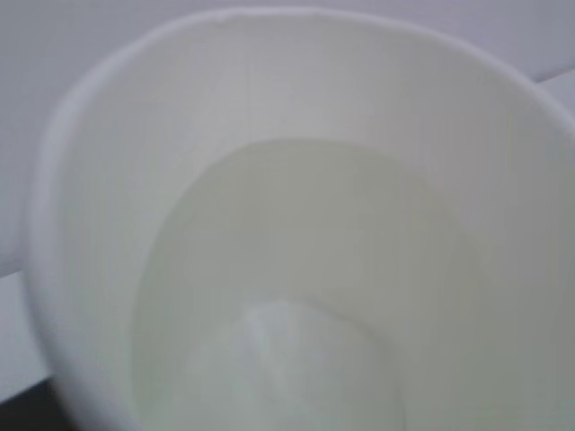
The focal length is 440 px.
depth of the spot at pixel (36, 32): 27.8 cm
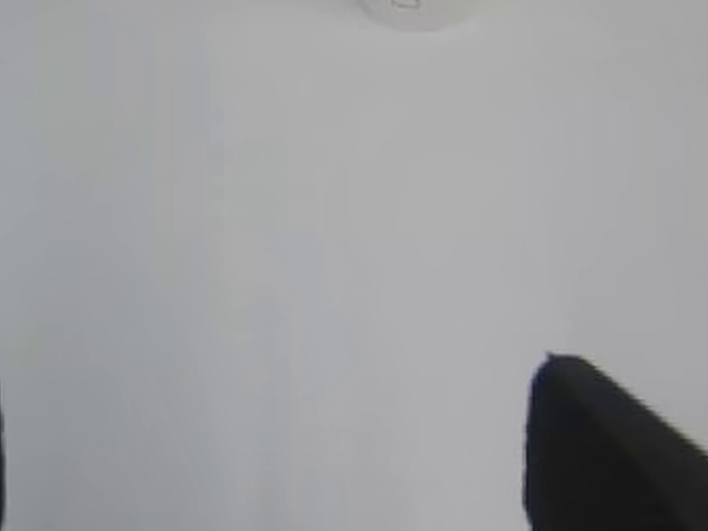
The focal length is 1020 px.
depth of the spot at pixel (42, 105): 45.6 cm
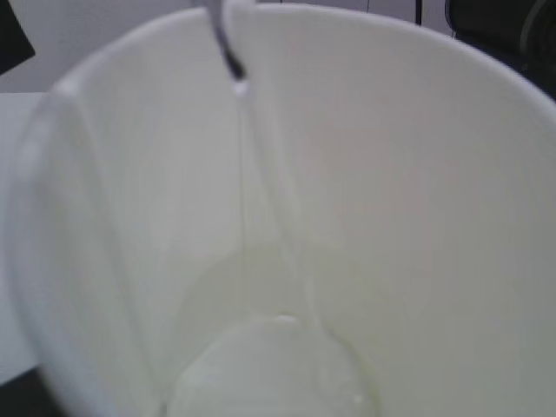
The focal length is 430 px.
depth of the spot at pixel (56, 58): 61.9 cm
